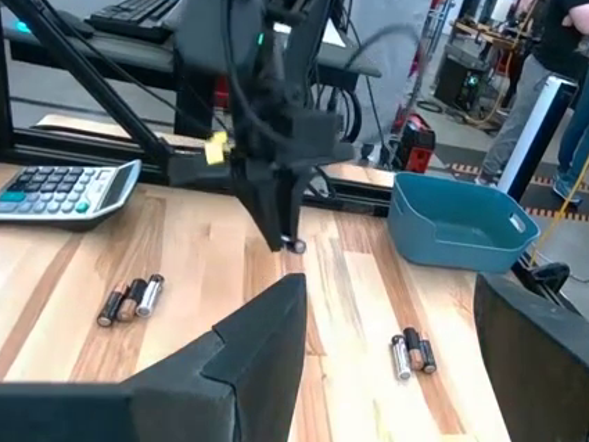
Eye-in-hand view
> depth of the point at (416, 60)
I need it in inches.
roughly 91.9 in
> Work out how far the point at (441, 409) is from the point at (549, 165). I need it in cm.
roughly 398.8 cm
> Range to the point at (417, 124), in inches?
roughly 106.9 in
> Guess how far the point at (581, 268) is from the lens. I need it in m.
roughly 2.450 m
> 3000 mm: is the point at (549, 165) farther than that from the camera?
yes
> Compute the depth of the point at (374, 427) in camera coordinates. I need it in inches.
roughly 15.2 in
